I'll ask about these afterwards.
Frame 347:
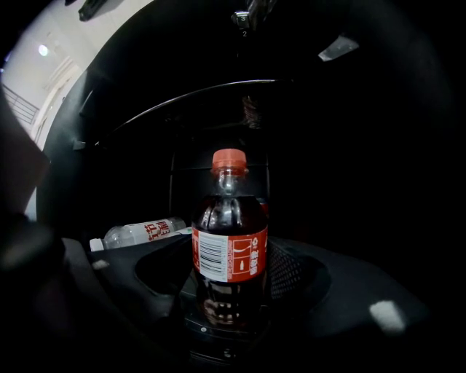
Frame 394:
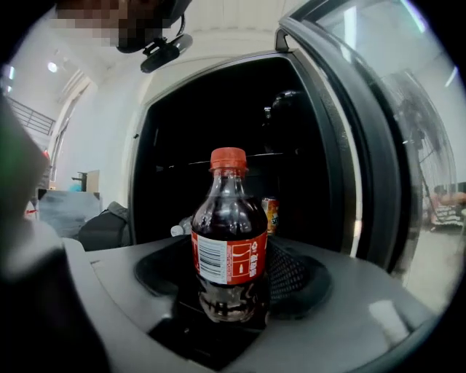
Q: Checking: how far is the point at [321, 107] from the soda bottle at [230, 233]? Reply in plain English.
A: The straight-line distance between the point at [321, 107] and the soda bottle at [230, 233] is 16 centimetres.
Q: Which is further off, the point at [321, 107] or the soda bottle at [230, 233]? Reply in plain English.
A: Ranking the point at [321, 107] and the soda bottle at [230, 233] by depth, the farther comes out as the point at [321, 107].
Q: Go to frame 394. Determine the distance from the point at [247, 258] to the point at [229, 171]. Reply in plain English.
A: A string stretched from the point at [247, 258] to the point at [229, 171] would measure 6 centimetres.
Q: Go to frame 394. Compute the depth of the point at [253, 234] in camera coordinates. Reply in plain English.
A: Along the camera's viewing axis, the point at [253, 234] is 6 centimetres out.
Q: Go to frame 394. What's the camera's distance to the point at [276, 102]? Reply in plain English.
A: The point at [276, 102] lies at roughly 16 centimetres from the camera.
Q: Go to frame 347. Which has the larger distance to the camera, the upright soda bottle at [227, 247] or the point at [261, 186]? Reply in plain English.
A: Comparing the upright soda bottle at [227, 247] with the point at [261, 186], the object at greater depth is the point at [261, 186].
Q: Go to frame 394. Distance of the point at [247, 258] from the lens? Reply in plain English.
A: The camera sees the point at [247, 258] at a depth of 6 centimetres.
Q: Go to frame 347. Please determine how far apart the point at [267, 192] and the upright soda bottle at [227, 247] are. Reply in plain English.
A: Straight-line distance, the point at [267, 192] to the upright soda bottle at [227, 247]: 22 centimetres.
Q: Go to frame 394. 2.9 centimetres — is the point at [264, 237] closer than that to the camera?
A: No.
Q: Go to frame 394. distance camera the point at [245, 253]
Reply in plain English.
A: The distance from the camera to the point at [245, 253] comes out to 6 centimetres.
